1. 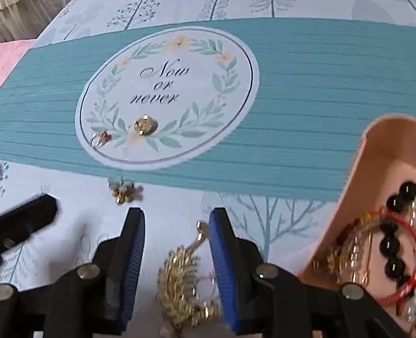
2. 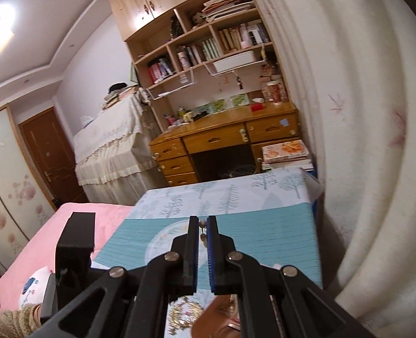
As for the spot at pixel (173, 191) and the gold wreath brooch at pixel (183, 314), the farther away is the spot at pixel (173, 191).
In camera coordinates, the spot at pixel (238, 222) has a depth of 44.4 cm.
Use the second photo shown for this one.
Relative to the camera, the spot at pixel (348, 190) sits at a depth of 32.7 cm.
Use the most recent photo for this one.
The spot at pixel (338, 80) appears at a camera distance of 24.3 cm.
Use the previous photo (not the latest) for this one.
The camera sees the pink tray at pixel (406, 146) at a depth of 17.6 cm.
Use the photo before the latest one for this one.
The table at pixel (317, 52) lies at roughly 27.0 cm from the camera.
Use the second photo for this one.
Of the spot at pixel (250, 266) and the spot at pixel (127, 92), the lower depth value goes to the spot at pixel (250, 266).
